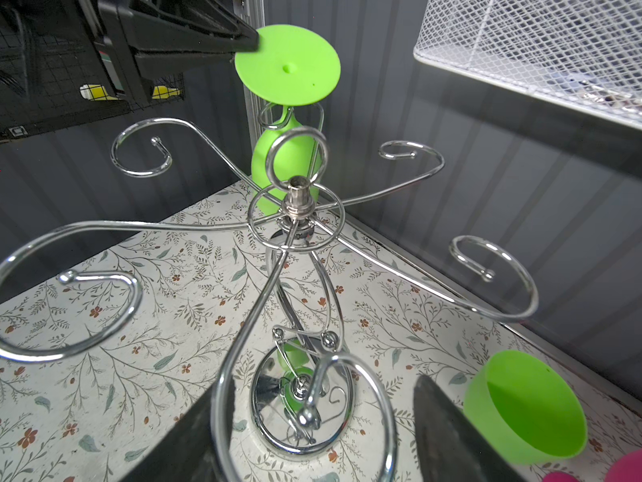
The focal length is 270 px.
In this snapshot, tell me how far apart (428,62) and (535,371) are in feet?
1.033

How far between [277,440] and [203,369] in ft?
0.483

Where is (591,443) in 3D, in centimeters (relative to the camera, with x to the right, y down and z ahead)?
(36.8, 25.7, 36.8)

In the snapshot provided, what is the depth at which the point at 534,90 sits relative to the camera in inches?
8.92

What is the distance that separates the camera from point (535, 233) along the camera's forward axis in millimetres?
408

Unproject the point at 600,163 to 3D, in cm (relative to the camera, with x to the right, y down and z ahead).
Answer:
(33.8, -8.7, 31.9)

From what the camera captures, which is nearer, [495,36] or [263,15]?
[495,36]

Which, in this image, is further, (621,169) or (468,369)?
(468,369)

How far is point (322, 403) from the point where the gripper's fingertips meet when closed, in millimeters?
332

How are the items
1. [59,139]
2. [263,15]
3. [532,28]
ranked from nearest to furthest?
[532,28] → [59,139] → [263,15]

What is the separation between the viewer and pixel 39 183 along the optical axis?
455 millimetres

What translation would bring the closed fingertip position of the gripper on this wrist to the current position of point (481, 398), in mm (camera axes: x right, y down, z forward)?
(151, 91, 161)

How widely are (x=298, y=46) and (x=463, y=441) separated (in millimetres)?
233

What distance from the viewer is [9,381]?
1.272 feet

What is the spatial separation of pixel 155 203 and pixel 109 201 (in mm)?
86

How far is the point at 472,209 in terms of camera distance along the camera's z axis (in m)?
0.458

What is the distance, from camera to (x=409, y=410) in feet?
1.259

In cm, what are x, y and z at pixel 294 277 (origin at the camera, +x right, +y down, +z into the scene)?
(-5.1, 6.6, 52.3)

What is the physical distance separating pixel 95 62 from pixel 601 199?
1.733 feet

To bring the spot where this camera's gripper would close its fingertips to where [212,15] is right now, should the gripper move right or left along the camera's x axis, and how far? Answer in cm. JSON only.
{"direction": "left", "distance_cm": 7.5}

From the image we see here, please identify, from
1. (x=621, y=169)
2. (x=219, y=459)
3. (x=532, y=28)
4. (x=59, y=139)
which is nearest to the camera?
(x=219, y=459)

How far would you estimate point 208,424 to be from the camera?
7.2 centimetres

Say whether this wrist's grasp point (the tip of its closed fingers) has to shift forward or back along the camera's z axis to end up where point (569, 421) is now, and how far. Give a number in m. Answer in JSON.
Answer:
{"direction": "forward", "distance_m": 0.151}

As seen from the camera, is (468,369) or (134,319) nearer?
(468,369)

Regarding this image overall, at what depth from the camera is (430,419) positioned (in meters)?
0.084

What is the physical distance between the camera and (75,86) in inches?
12.71

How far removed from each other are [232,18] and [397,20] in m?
0.313
